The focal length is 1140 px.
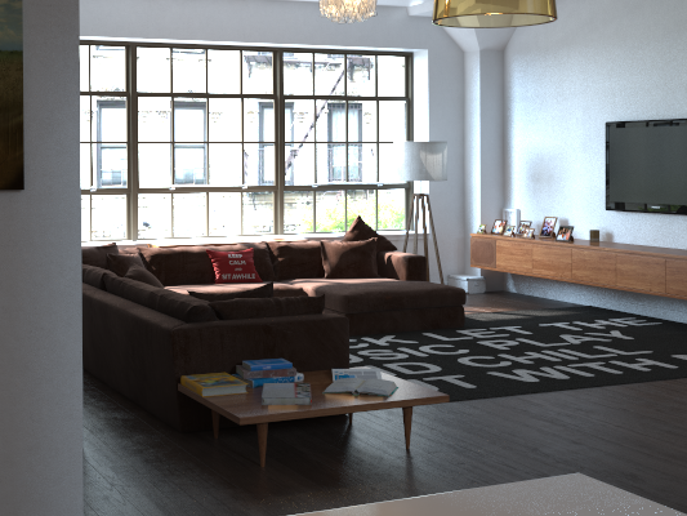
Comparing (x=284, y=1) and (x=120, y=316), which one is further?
(x=284, y=1)

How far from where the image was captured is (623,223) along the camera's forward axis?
1060 centimetres

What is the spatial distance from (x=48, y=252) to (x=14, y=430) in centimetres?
57

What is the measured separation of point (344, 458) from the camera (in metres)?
5.53

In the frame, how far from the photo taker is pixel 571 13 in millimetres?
11067

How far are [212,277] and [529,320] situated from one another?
2772mm

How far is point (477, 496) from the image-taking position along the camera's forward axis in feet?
6.52

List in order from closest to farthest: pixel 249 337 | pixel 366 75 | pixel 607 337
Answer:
pixel 249 337 → pixel 607 337 → pixel 366 75

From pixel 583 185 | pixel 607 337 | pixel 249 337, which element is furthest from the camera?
pixel 583 185

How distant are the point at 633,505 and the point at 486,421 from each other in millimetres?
4399

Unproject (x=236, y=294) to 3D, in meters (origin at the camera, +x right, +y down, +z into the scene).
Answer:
(-0.62, 0.21, 6.60)

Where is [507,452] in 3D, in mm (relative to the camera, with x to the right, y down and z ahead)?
(789, 934, 5667)

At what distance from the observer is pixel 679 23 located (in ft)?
32.2

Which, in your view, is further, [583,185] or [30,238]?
[583,185]

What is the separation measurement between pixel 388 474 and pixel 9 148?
253 cm

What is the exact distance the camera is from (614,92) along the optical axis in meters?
10.6

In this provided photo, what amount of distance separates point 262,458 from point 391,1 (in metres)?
7.07

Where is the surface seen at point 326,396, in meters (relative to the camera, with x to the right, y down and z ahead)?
(-0.08, 0.67, 5.62)

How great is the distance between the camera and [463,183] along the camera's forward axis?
40.5 feet

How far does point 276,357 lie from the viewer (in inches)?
243

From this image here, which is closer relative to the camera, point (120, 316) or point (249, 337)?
point (249, 337)

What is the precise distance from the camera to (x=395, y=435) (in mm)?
5985

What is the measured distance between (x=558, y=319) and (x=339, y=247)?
2.02 metres
